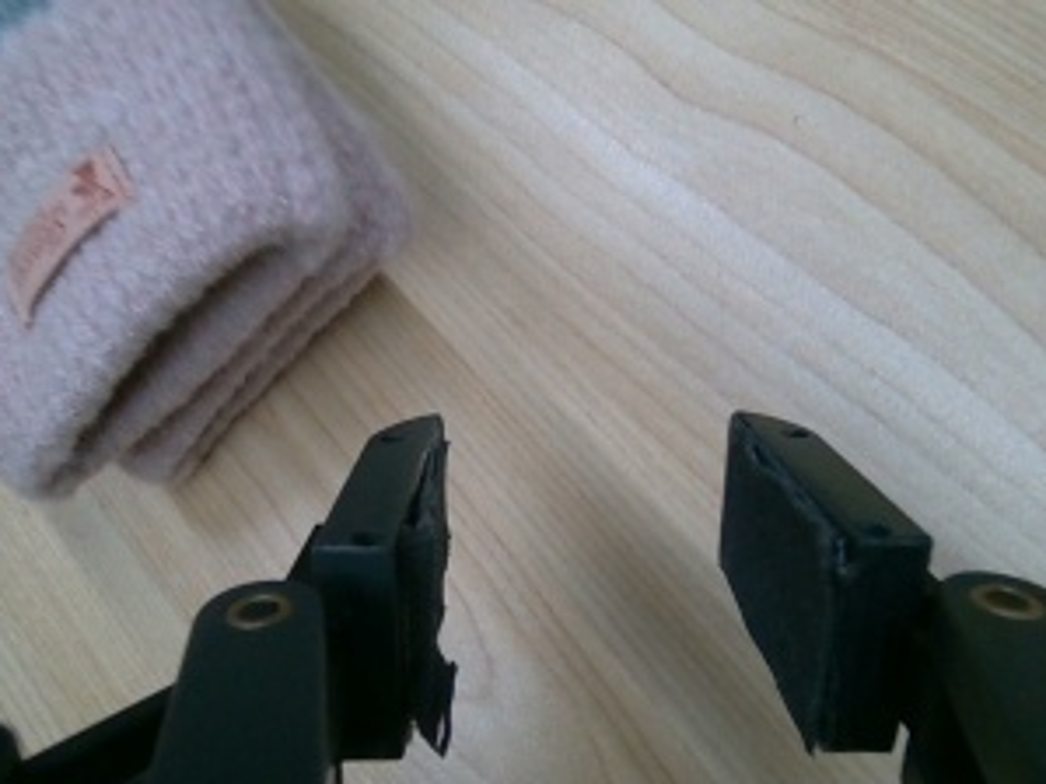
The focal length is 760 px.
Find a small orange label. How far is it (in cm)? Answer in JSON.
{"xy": [96, 190], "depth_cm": 12.4}
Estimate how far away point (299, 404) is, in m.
0.154
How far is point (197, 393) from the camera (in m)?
0.142
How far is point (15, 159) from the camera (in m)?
0.129
